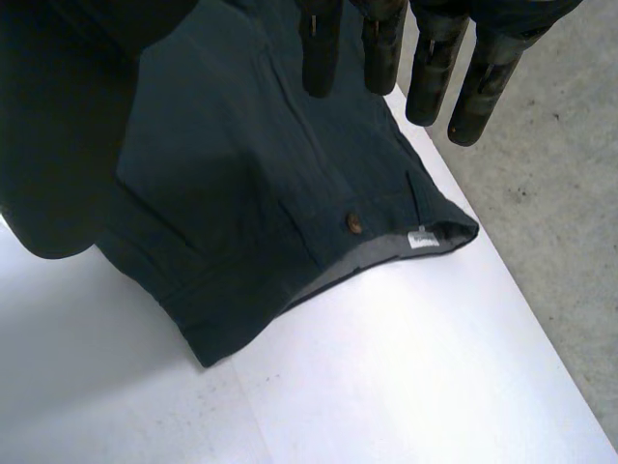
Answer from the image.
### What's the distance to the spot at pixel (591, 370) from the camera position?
0.555 m.

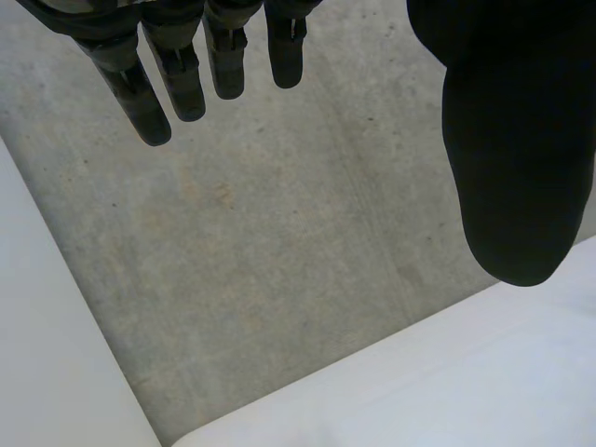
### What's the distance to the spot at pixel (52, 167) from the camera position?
0.662 m.

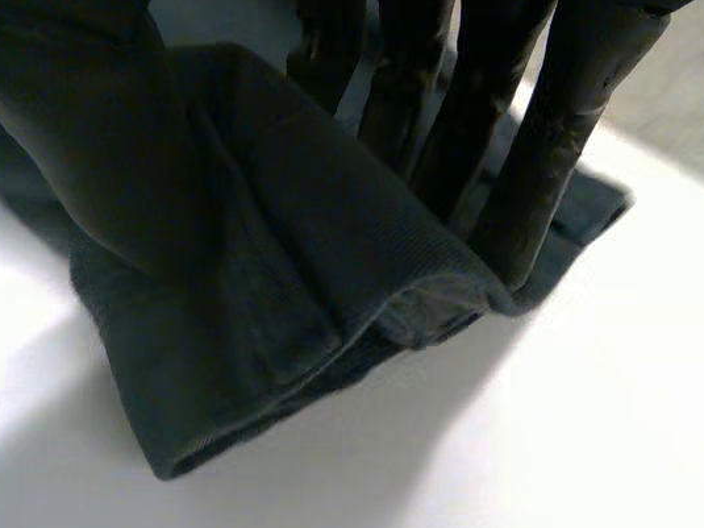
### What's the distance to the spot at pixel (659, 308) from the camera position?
0.416 m.

